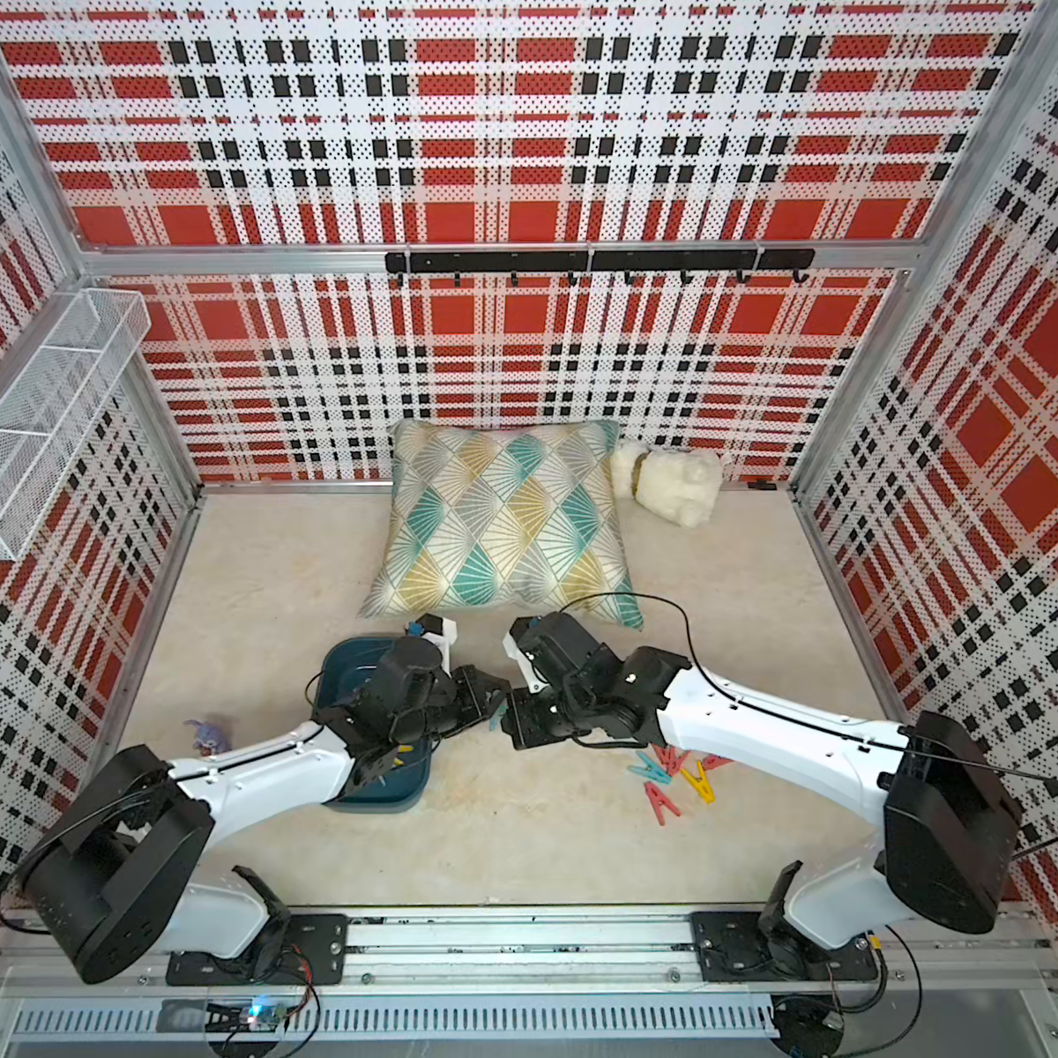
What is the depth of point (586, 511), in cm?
99.3
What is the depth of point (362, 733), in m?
0.660
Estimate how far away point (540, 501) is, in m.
0.986
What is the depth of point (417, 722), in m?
0.707
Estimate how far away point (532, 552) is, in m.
0.941
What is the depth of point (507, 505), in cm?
97.8
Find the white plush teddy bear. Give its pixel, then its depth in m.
(668, 488), 1.125 m
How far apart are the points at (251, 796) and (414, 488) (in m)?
0.637
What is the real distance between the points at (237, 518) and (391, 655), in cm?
65.5
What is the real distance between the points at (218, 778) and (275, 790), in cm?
5.4
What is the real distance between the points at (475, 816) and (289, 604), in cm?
46.0
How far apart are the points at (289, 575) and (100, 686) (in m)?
0.327
